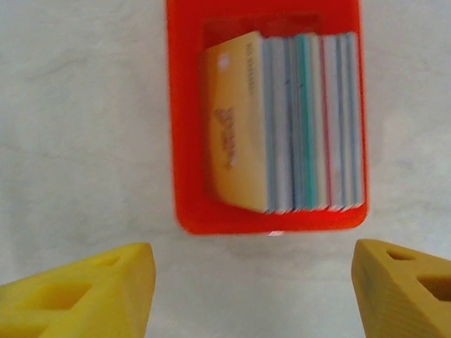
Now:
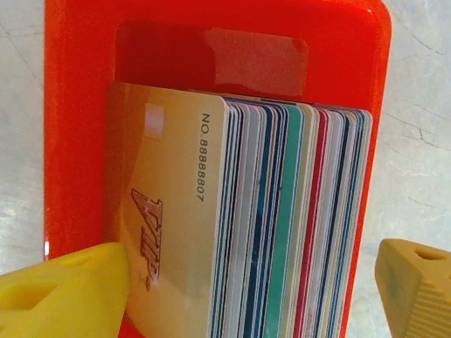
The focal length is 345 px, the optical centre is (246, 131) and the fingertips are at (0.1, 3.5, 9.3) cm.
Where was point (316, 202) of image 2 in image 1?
[325, 91]
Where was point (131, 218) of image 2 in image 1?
[216, 129]
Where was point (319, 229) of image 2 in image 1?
[331, 108]
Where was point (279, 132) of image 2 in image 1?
[294, 49]
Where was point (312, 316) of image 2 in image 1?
[338, 174]
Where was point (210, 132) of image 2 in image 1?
[252, 53]
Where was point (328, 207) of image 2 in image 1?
[335, 94]
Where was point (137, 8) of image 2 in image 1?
[212, 9]
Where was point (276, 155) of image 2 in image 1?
[295, 64]
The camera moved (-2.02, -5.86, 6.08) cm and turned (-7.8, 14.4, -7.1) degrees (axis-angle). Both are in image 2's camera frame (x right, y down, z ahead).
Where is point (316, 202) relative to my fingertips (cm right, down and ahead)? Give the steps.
In image 1: (325, 91)
Lens distortion: small
With the camera's turn undone = (325, 91) rotated by (7.8, -14.4, 7.1) degrees = (245, 49)
Shift in y = 49 - 202 = -153 px
Pixels from centre = 49 - 131 = -82 px
Depth = (focal length * move down - pixels from centre * move ahead) / shift = (345 * (-5.86) - (-82) * 6.08) / (-153) = (-2021.7 - (-498.56)) / (-153) = -1523.14 / (-153) = 10.0 cm
Right of the camera = (x - centre x) * depth / focal length = (316 - 246) * 10.0 / 345 = 2.0 cm
Down from the camera = (y - centre y) * depth / focal length = (202 - 131) * 10.0 / 345 = 2.1 cm
Offset = (right, down, depth) - fingertips = (2.0, 2.1, 10.0) - (0.1, 3.5, 9.3) = (1.9, -1.4, 0.7) cm
Would closing now pinch that exact spot? maybe
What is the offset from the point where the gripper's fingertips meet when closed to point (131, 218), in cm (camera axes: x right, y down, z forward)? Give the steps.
In image 1: (216, 129)
Lens distortion: small
With the camera's turn undone = (216, 129) rotated by (7.8, -14.4, 7.1) degrees = (128, 71)
Shift in y = 71 - 218 = -147 px
Pixels from centre = 71 - 131 = -60 px
Depth = (focal length * move down - pixels from centre * move ahead) / shift = (345 * (-5.86) - (-60) * 6.08) / (-147) = (-2021.7 - (-364.8)) / (-147) = -1656.9 / (-147) = 11.3 cm
Right of the camera = (x - centre x) * depth / focal length = (131 - 246) * 11.3 / 345 = -3.8 cm
Down from the camera = (y - centre y) * depth / focal length = (218 - 131) * 11.3 / 345 = 2.8 cm
Offset = (right, down, depth) - fingertips = (-3.8, 2.8, 11.3) - (0.1, 3.5, 9.3) = (-3.9, -0.7, 2.0) cm
Would closing now pinch that exact spot? no
